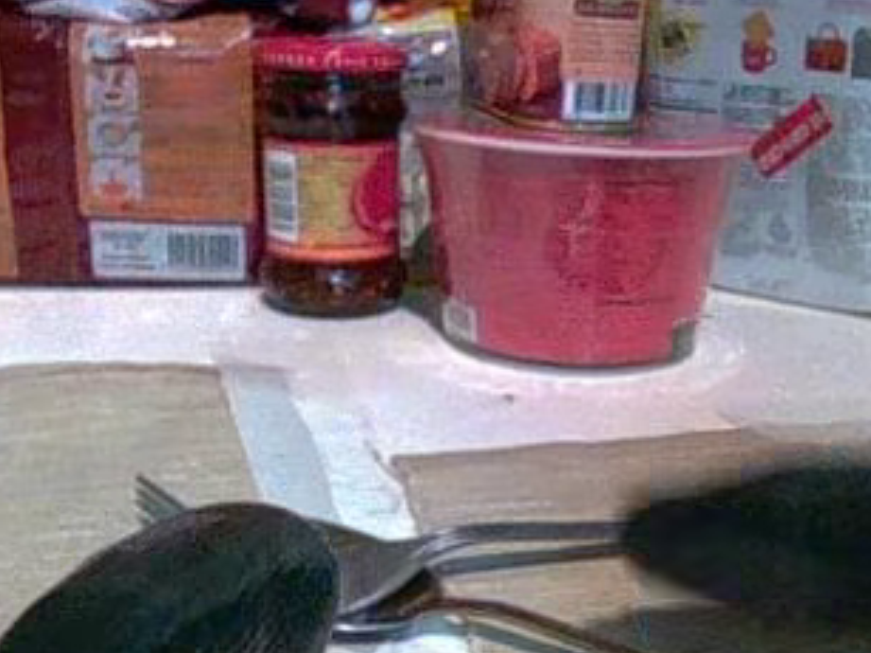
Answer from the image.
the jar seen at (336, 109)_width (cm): 5
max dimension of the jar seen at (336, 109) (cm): 10
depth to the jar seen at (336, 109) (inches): 17
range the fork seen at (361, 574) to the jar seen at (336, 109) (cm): 24
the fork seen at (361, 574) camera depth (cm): 26
